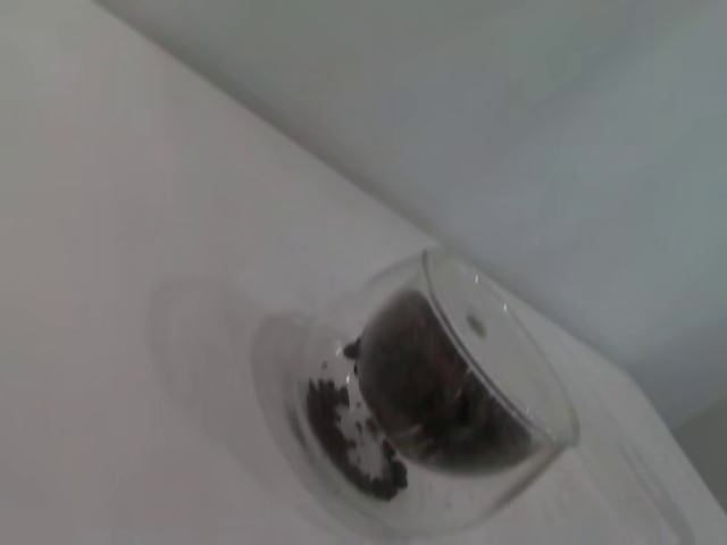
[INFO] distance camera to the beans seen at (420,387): 23.9 cm
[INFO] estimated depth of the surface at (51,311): 20.9 cm
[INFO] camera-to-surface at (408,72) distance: 49.1 cm
